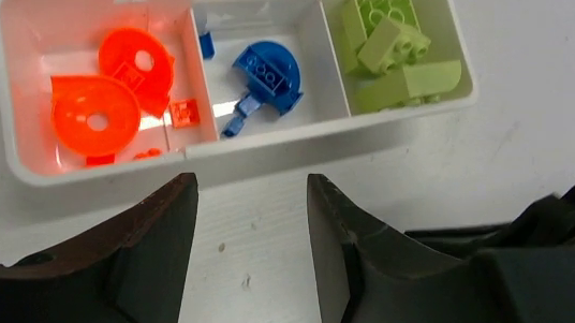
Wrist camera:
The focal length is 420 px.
Prompt: In the picture, would the green bricks at pixel <389, 46> be moved right or left to get to the blue bricks at pixel <269, 71>?
Response: Left.

Prompt: Which horizontal direction, as seen in the wrist camera image, should the orange bricks at pixel <94, 118> be moved so it's aligned with the gripper?
Response: Right.

Prompt: Taking the orange bricks at pixel <94, 118> as the starting point, is the green bricks at pixel <389, 46> up or down in the frame?
Response: Up.

